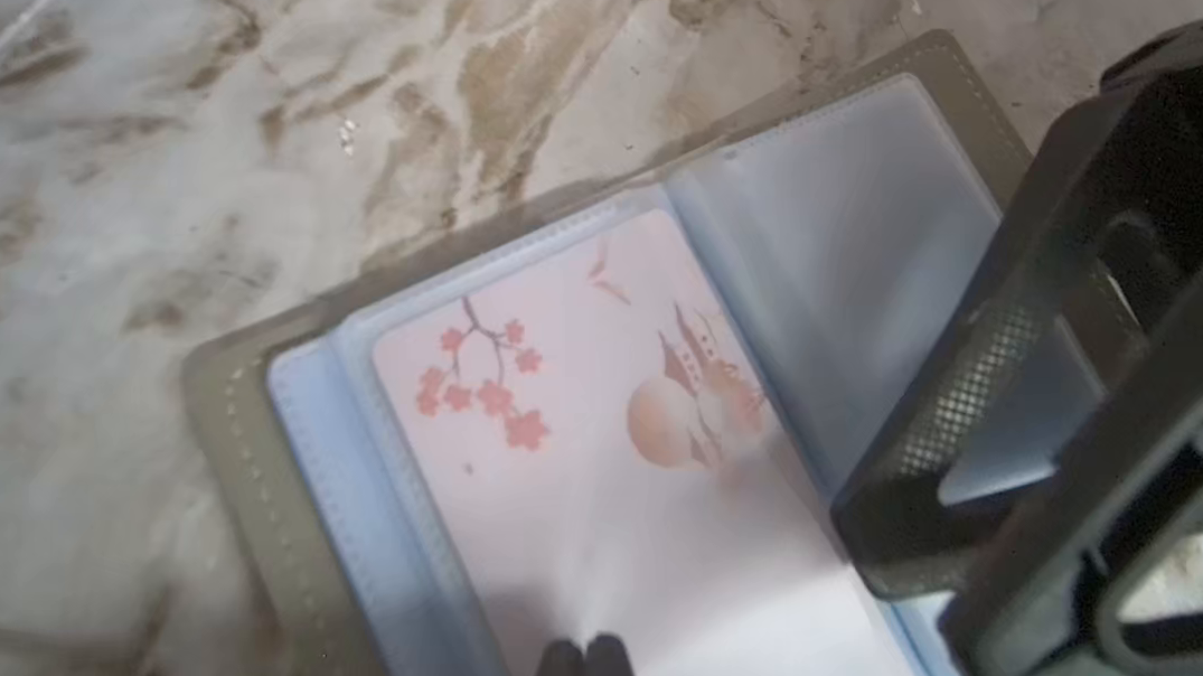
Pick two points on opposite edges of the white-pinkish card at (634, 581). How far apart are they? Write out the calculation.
Actual size ≈ 5.3 cm
Edges: (501, 651), (810, 489)
Apparent size = sqrt((810 - 501)^2 + (651 - 489)^2) = 349 px
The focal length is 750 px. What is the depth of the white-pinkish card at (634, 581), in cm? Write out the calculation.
Depth = focal length * actual size / apparent size = 750 * 5.3 / 349 = 11.4 cm
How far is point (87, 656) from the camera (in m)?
0.089
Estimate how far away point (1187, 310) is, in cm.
7.7
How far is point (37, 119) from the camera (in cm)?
10.7
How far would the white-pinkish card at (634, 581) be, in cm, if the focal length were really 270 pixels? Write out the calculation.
Depth = focal length * actual size / apparent size = 270 * 5.3 / 349 = 4.1 cm
